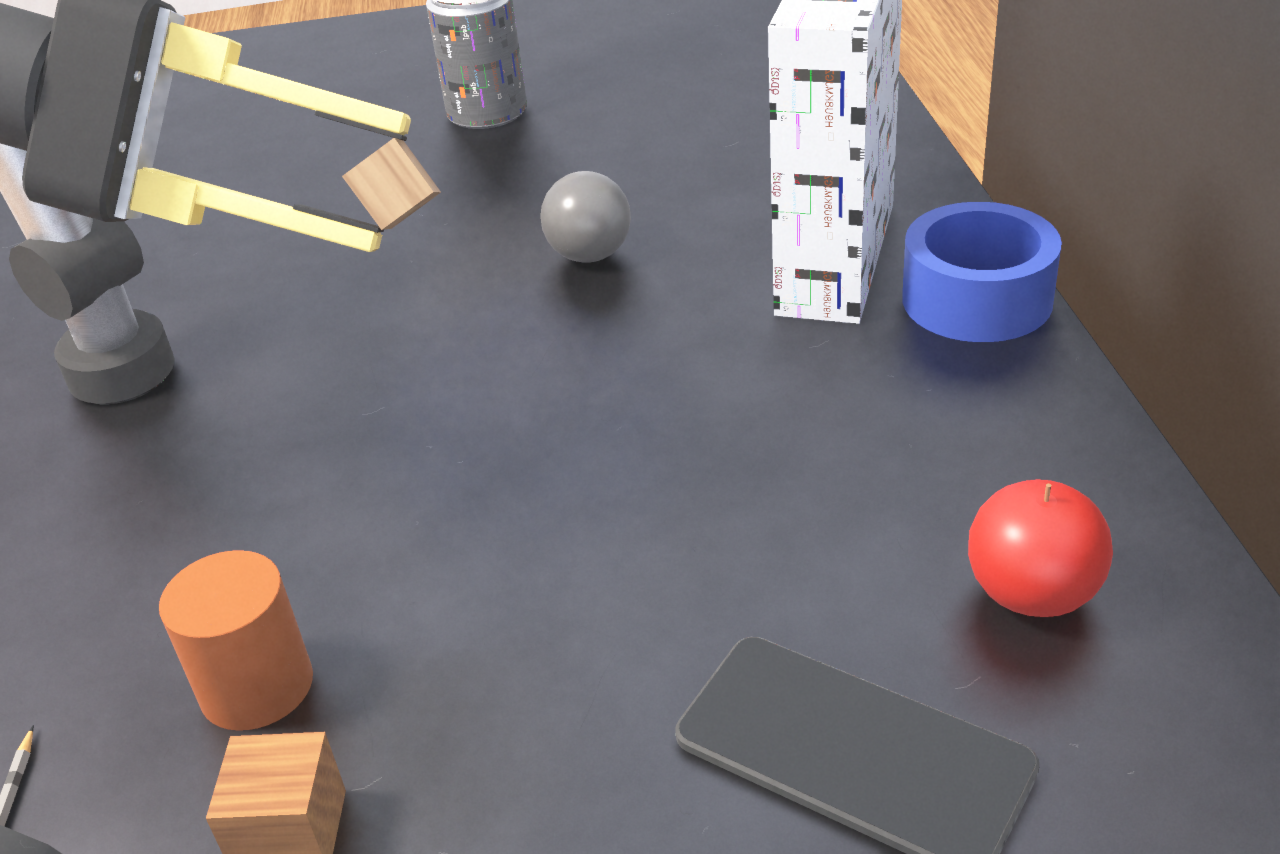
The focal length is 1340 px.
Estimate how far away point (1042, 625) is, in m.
0.695
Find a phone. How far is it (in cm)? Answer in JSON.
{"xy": [859, 752], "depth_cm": 63.2}
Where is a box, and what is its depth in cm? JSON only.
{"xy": [831, 151], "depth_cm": 84.2}
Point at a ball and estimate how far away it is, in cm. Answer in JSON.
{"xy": [585, 216], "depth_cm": 96.1}
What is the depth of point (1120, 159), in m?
1.298
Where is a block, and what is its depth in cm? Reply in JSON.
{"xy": [277, 795], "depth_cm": 59.5}
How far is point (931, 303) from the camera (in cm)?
89.1
